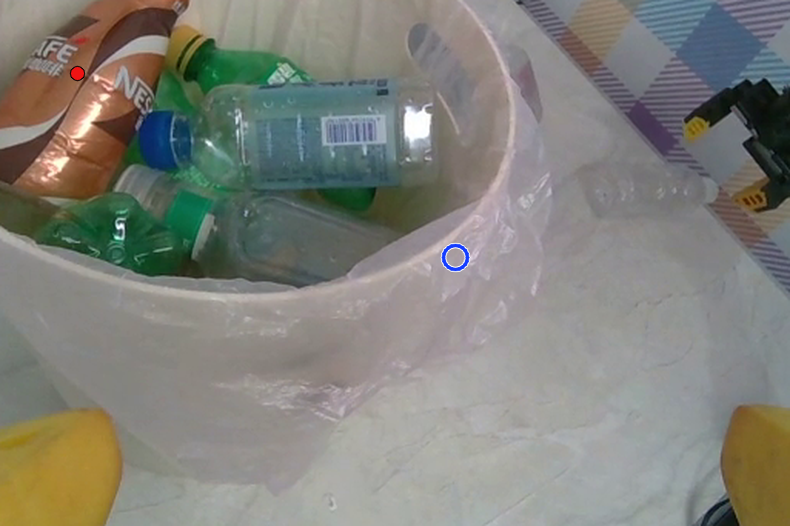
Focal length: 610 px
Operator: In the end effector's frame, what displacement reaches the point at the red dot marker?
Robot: 6.3 inches to the left, then 0.3 inches up, then 8.5 inches forward
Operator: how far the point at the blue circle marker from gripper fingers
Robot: 5.3 inches
